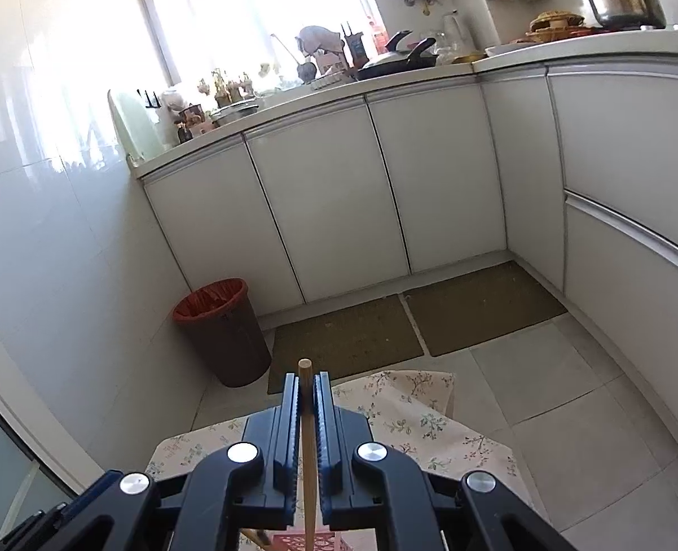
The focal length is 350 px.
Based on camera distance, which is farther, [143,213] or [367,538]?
[143,213]

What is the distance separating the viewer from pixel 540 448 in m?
0.60

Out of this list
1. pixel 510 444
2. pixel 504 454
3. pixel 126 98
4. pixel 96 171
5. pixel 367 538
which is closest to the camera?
pixel 367 538

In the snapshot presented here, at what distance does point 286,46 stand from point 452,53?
0.79 m

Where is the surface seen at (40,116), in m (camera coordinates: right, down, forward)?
(-0.739, -0.431, 0.565)

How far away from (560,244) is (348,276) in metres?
0.74

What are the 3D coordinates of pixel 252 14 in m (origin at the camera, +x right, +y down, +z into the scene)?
(-0.392, -1.331, 1.352)

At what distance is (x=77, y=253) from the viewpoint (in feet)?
2.21

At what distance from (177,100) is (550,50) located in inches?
60.47

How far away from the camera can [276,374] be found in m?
1.10

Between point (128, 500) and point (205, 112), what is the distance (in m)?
1.75

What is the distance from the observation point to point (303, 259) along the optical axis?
1.21 m

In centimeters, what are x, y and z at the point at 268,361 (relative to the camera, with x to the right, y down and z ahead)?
(-23.9, 29.4, 114.8)

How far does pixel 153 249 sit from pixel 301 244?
1.673ft

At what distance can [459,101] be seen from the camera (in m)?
1.00

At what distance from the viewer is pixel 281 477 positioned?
7.2 cm

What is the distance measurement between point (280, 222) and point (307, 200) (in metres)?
0.12

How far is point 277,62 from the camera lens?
1.45 metres

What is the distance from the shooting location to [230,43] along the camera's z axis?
140.6 cm

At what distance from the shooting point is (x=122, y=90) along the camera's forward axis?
979 millimetres

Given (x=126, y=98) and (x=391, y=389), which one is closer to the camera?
(x=391, y=389)

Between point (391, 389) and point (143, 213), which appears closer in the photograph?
point (391, 389)

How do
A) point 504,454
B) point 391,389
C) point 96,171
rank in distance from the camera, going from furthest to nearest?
1. point 96,171
2. point 391,389
3. point 504,454
